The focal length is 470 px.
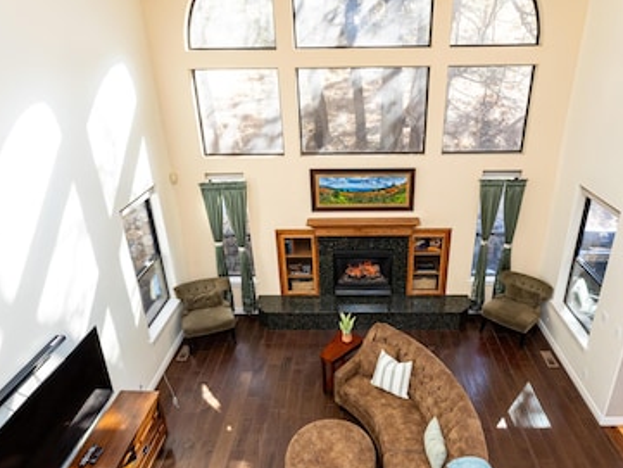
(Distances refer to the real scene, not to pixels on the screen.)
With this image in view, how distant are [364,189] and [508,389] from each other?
333cm

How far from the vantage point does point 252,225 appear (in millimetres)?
7275

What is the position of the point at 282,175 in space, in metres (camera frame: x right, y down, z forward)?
(-0.40, -0.83, 6.94)

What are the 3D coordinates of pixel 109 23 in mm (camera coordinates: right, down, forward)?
(-2142, -2250, 5393)

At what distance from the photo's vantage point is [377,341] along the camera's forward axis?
5.53 m

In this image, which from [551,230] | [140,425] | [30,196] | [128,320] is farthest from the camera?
[551,230]

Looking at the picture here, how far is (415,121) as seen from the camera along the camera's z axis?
656cm

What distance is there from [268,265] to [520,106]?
433cm

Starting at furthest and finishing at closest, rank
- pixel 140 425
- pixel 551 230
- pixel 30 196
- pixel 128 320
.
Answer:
pixel 551 230 > pixel 128 320 > pixel 140 425 > pixel 30 196

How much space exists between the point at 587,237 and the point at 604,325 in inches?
56.5

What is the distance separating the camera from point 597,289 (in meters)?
5.68

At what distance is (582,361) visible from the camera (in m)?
5.63

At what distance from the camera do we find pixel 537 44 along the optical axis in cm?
603

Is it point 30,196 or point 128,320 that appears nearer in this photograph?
point 30,196

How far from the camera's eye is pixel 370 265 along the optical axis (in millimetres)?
7367

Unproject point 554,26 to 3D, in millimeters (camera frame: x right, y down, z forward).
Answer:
(3099, -2615, 5906)

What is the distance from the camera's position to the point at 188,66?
6.50 metres

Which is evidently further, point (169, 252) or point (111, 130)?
point (169, 252)

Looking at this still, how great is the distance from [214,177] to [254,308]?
216 cm

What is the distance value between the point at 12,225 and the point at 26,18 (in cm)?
166

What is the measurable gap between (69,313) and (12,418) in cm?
110

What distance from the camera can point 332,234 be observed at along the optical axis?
7.01m

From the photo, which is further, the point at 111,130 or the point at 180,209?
the point at 180,209
